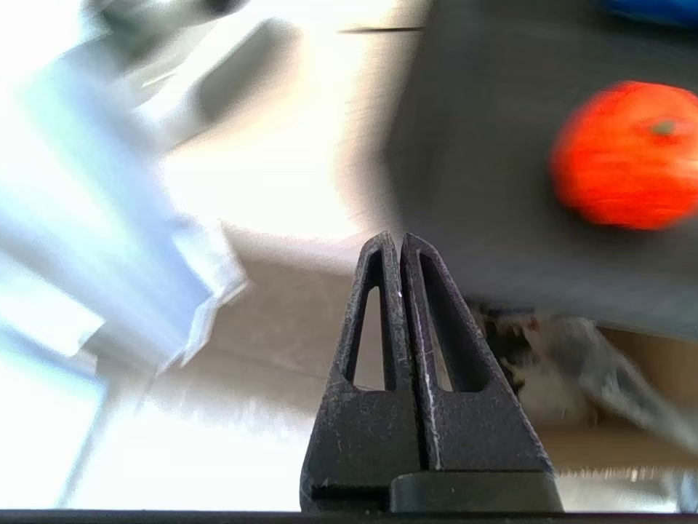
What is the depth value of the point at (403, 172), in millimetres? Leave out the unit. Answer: 293
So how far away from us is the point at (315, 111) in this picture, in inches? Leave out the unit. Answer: 13.6
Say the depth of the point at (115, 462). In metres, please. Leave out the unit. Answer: 1.089
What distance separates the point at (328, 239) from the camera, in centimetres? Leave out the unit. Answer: 29.7
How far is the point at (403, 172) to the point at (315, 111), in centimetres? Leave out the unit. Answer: 9.6
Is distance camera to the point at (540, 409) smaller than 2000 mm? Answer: yes
